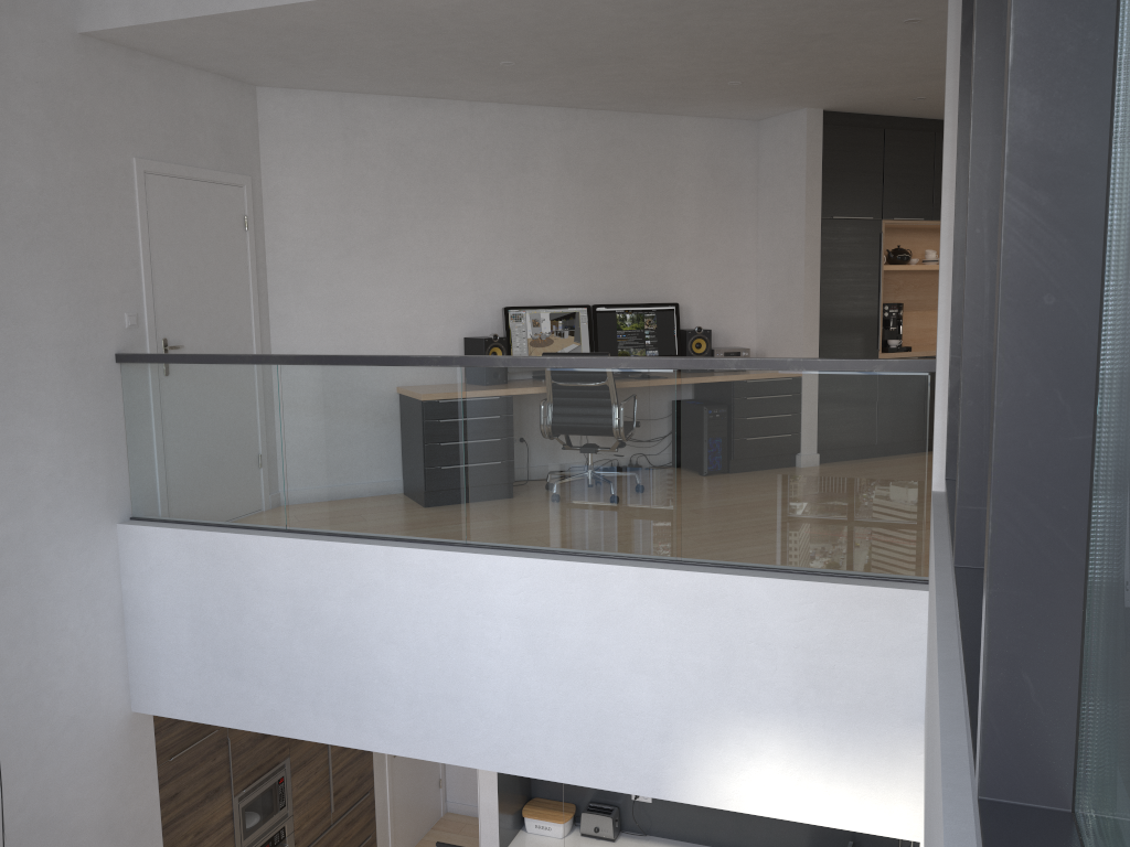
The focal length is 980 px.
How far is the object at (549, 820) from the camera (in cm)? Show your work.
Edge pixels: (521, 812), (573, 820)
True size ~ 38.5 cm
Apparent size = sqrt((573 - 521)**2 + (820 - 812)**2) = 53 px
Distance from the camera = focal length * true size / apparent size = 980 * 38.5 / 53 = 711.9 cm
